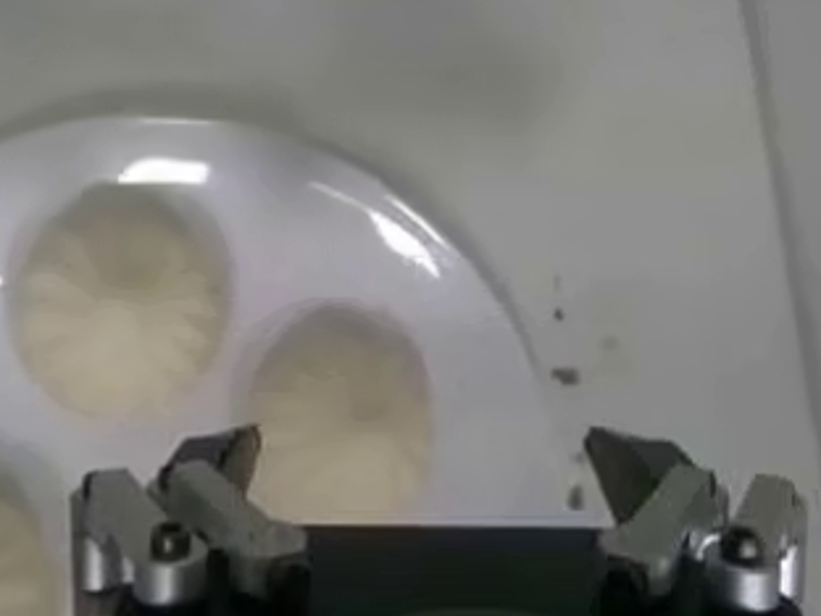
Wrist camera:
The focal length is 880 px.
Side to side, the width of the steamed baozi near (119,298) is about 8.2 cm.
